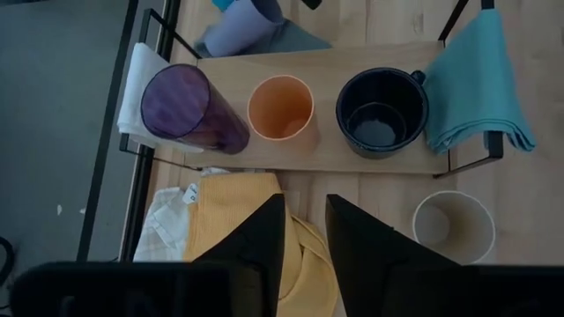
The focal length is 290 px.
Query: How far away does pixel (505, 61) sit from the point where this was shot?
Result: about 27.0 centimetres
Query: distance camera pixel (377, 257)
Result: about 6.4 centimetres
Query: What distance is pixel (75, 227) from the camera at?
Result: about 155.1 centimetres
